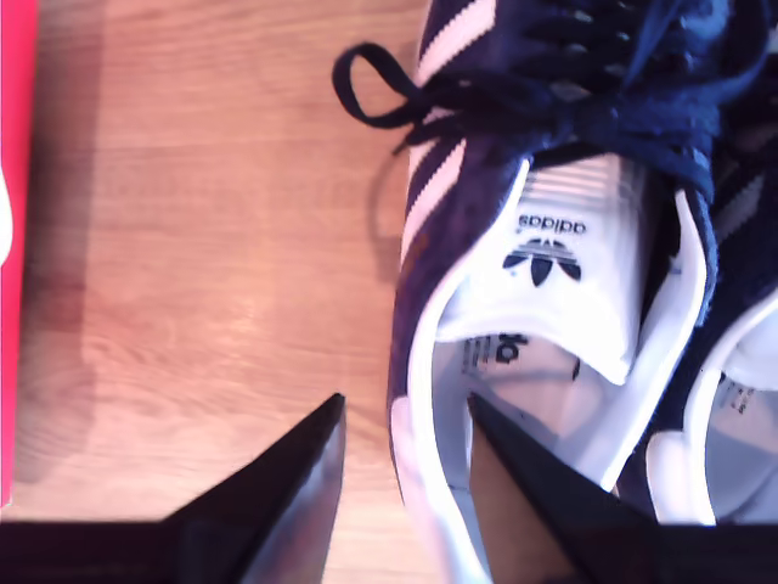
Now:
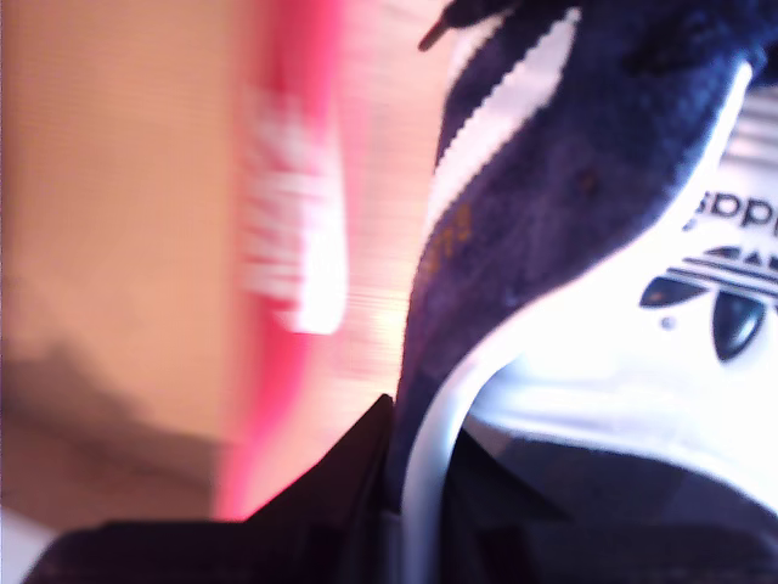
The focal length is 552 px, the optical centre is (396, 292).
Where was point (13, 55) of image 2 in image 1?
out of view
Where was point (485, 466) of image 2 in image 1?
on the gripper
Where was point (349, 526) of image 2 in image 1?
on the gripper
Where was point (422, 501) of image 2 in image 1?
moved
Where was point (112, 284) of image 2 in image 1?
out of view
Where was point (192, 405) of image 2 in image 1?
out of view
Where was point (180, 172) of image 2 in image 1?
out of view
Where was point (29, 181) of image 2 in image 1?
out of view
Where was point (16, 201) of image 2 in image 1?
out of view
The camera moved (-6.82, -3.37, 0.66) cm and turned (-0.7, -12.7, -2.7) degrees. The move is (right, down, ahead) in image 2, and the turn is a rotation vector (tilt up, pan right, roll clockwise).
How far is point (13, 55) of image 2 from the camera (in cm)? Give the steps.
In image 1: out of view, so can't triangulate
Estimated depth ≈ 27.5 cm
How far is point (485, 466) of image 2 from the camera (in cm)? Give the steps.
In image 1: it moves with the camera, so can't triangulate
Estimated depth ≈ 9.4 cm
